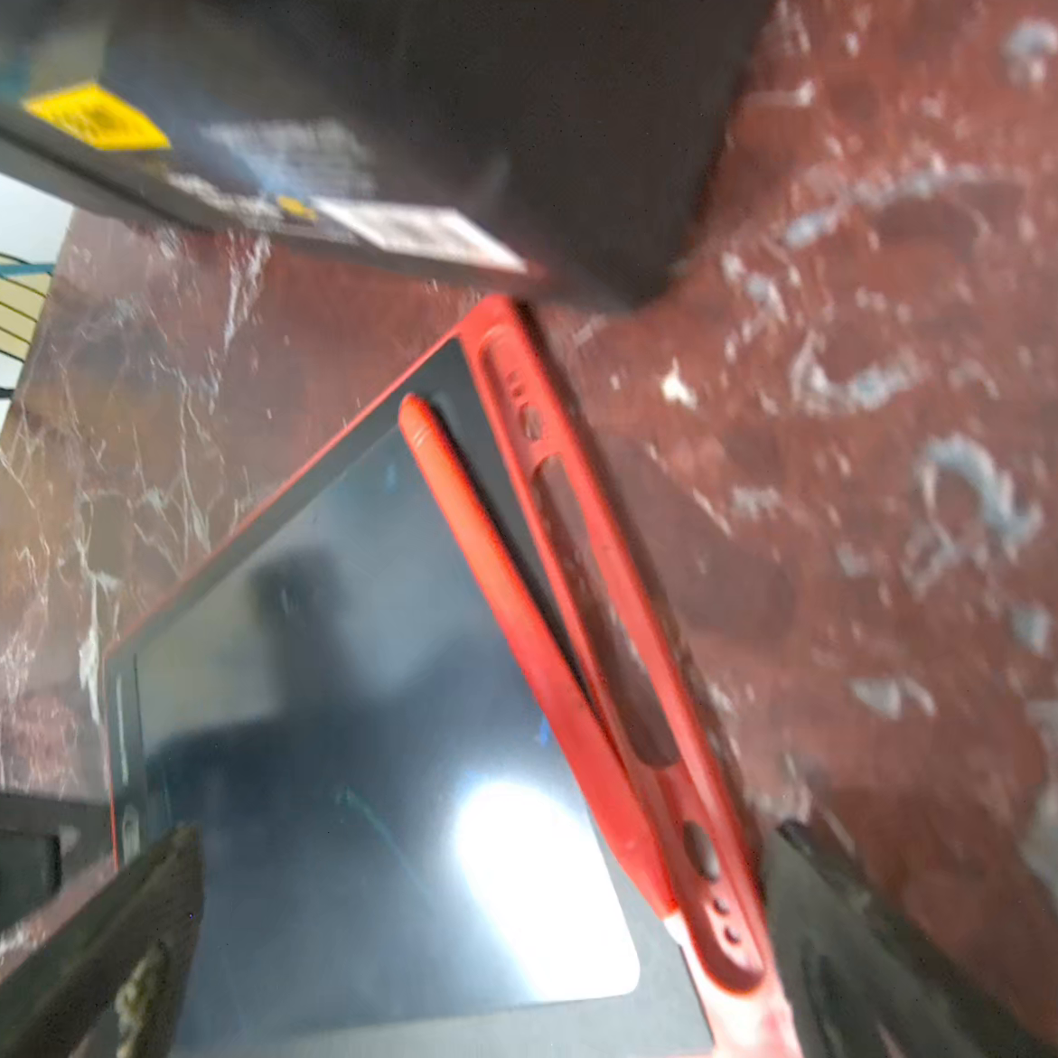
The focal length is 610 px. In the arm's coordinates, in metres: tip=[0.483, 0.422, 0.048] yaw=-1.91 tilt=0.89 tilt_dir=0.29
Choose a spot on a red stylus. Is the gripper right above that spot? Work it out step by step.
Red stylus: at (585, 747)
Spot straight below the gripper: (565, 817)
Error right in the image ~ 0.006 m
Error up in the image ~ 0.012 m
Image right, in the arm's axes = (cos(yaw), sin(yaw)) = (cos(-1.91), sin(-1.91)) = (-0.333, -0.943)
Image up, in the arm's axes = (-sin(yaw), cos(yaw)) = (0.943, -0.333)
Move = error right * image right + error up * image up = 0.006 * (-0.333, -0.943) + 0.012 * (0.943, -0.333) = (0.009, -0.010) m
Goal = tip + move = (0.483, 0.422) + (0.009, -0.010) = (0.492, 0.412) m
Length of the move = sqrt(0.009**2 + (-0.010)**2) = 0.013 m
Lined up (within 0.02 m)? 0.013 < 0.02, so yes
